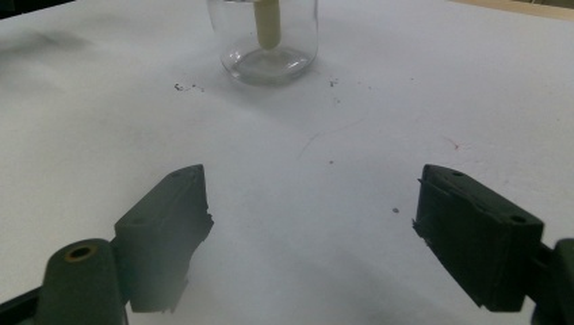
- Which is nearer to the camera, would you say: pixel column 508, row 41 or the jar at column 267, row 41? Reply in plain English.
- The closer one is the jar at column 267, row 41.
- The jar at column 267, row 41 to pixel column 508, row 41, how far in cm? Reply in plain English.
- I get 21.8cm.
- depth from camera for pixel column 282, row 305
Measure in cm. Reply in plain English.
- 12.3cm, roughly.
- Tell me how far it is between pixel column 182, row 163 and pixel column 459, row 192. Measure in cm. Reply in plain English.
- The distance is about 15.8cm.
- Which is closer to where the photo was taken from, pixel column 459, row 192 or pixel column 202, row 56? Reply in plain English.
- Pixel column 459, row 192, I think.
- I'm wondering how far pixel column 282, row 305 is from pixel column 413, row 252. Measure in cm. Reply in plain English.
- approx 6.4cm
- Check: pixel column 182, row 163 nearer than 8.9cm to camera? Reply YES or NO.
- NO
